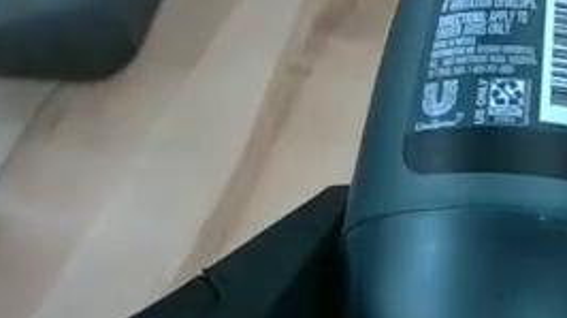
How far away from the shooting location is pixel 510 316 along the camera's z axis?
6.3 cm

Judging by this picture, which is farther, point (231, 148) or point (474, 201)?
point (231, 148)

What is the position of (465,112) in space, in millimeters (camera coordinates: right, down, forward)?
(19, -5, 69)

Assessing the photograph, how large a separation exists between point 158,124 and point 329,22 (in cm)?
9.5

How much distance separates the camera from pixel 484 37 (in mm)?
71

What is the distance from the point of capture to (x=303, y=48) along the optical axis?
340 mm

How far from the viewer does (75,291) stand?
0.290 m

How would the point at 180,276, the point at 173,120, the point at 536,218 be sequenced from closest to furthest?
the point at 536,218 → the point at 180,276 → the point at 173,120

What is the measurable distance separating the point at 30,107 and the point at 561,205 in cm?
31.5

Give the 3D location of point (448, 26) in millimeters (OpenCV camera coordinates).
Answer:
(18, -15, 74)

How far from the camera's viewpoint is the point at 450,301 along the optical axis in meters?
0.066

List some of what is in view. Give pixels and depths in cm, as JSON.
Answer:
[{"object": "dark grey oblong tube", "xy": [542, 28], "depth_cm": 6.9}]

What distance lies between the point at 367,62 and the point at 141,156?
10.9cm

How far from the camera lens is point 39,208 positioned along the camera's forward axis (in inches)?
12.36

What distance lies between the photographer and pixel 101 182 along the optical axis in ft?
1.038

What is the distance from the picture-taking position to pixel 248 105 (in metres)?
0.326

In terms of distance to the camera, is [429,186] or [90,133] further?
[90,133]

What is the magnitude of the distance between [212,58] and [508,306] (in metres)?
0.294
